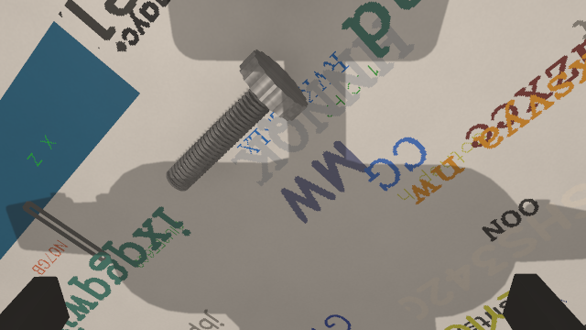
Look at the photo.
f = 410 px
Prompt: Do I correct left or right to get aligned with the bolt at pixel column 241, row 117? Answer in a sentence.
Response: From the hand's current position, the bolt at pixel column 241, row 117 is to the left.

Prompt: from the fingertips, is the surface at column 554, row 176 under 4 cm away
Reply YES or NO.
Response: NO

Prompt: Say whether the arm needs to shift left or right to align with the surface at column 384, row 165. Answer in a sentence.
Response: To line up with the surface at column 384, row 165, the gripper must shift right.

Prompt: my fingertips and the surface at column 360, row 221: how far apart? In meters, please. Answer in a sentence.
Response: Right now, the surface at column 360, row 221 is 0.05 m from the gripper tips.

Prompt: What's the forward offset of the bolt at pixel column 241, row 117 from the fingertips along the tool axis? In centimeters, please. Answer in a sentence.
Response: The along-axis distance from the fingertips to the bolt at pixel column 241, row 117 works out to 3 cm.

